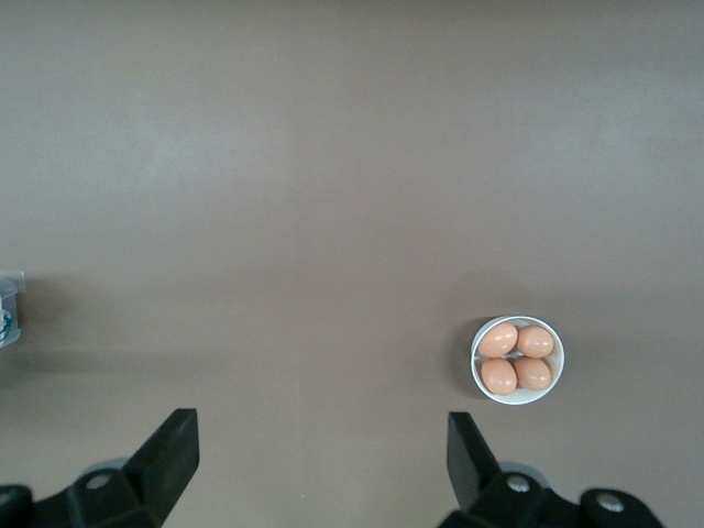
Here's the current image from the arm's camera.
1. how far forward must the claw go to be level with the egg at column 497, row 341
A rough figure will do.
37 cm
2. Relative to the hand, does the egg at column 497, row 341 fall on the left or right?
Right
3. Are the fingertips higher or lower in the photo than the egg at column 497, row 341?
Lower
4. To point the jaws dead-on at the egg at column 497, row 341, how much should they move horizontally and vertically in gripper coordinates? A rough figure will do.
20 cm to the right, then 8 cm down
